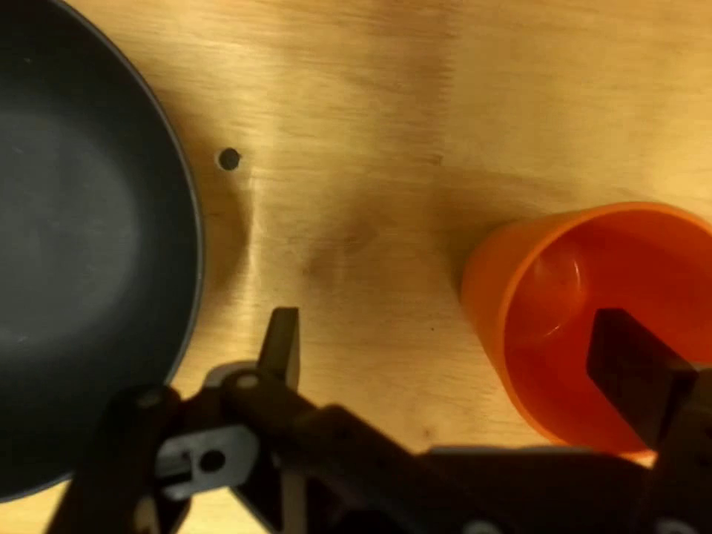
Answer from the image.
(1) Locate a bowl with one point. Return JSON.
Solution: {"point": [26, 230]}
(2) How far back from the lens is the spot at (400, 170) in centimetres? Return JSON.
Solution: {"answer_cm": 23.4}
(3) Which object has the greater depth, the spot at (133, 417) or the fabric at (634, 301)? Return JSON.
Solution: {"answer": null}
(4) camera to the spot at (450, 420) distance pls
I need it in centimetres. Return JSON.
Solution: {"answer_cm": 25.2}
(5) Give the pixel coordinates of the cup. Return JSON.
Solution: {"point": [670, 274]}
